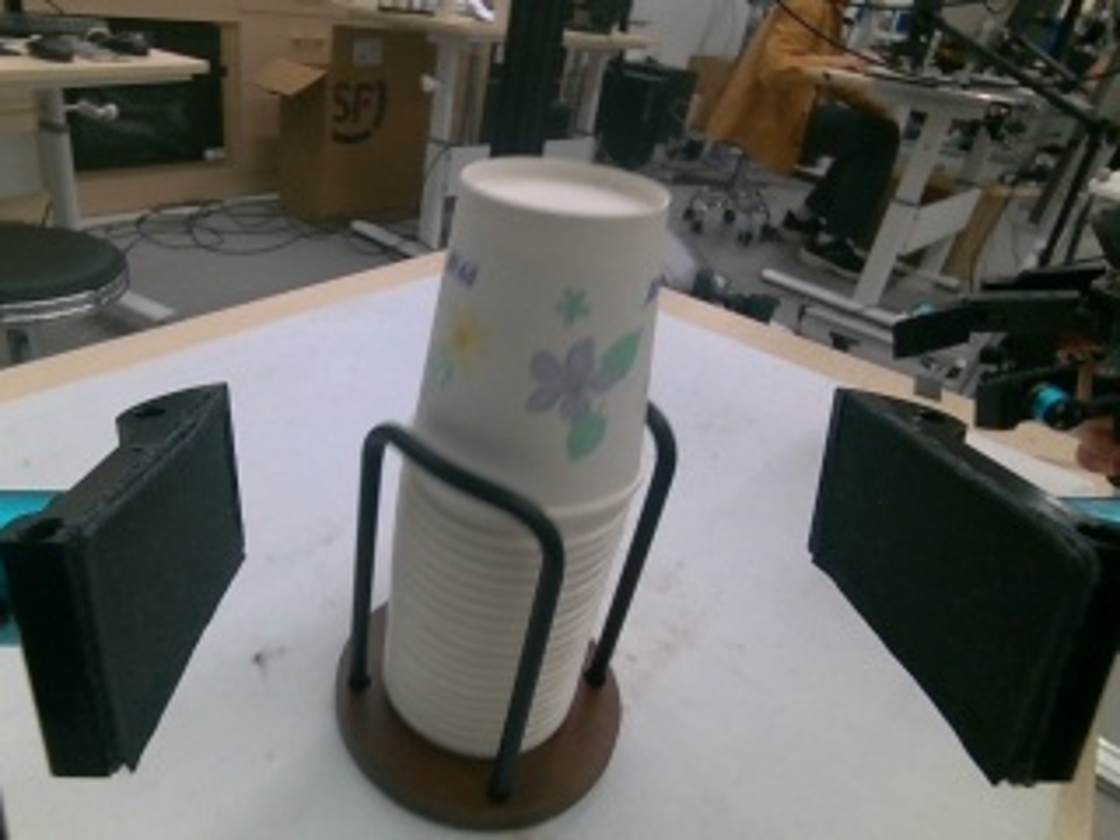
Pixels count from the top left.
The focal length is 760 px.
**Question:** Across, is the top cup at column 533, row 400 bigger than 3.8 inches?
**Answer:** No

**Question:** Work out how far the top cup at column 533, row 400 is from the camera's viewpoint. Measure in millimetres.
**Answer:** Roughly 190 millimetres

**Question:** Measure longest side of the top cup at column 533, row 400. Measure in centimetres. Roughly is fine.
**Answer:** Roughly 9 centimetres

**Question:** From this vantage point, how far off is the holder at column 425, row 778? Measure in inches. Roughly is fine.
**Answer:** Roughly 10 inches

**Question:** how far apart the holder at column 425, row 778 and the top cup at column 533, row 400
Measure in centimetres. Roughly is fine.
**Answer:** Roughly 14 centimetres

